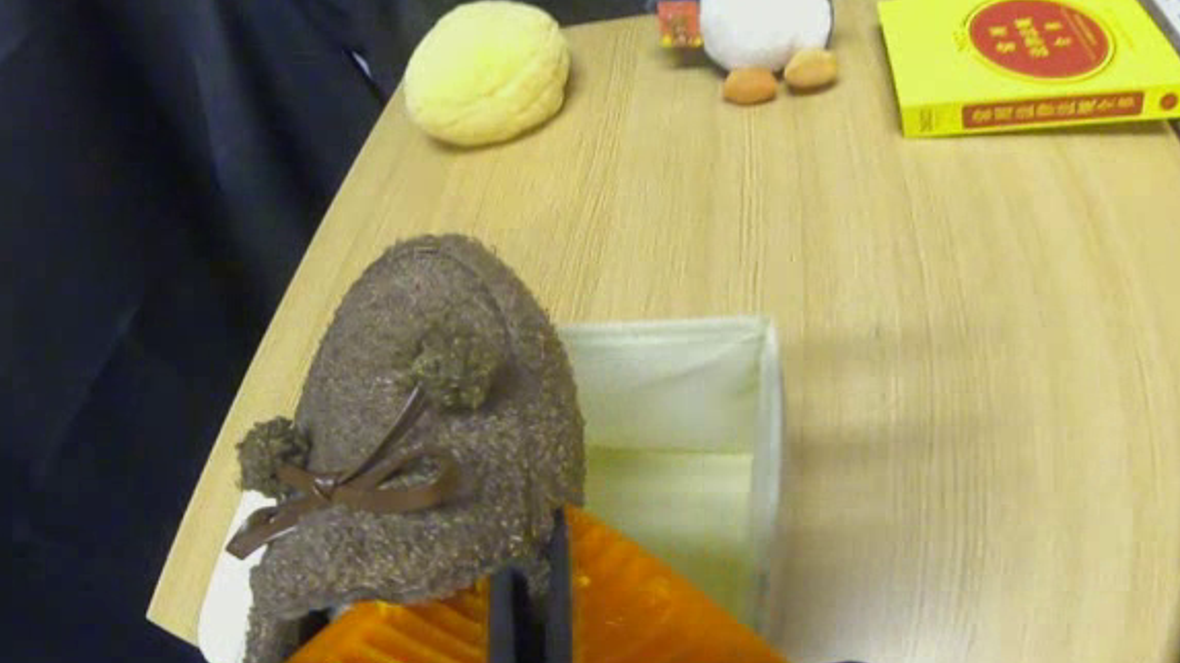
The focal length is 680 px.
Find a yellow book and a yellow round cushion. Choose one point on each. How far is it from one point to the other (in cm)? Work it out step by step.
Yellow book: at (1032, 58), depth ≈ 41.6 cm
Yellow round cushion: at (484, 71), depth ≈ 58.1 cm
Difference across the image ≈ 44.5 cm
Depth difference = 58.1 − 41.6 = 16.5 cm
Straight-line distance = √(difference across the image² + depth difference²) = √(44.5² + 16.5²) = 47.5 cm
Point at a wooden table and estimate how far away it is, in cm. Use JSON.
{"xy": [1043, 334], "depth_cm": 33.3}
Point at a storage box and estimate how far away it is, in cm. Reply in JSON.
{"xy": [703, 439], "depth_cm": 34.2}
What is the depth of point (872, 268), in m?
0.419
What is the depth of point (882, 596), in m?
0.276
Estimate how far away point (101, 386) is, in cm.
73.2
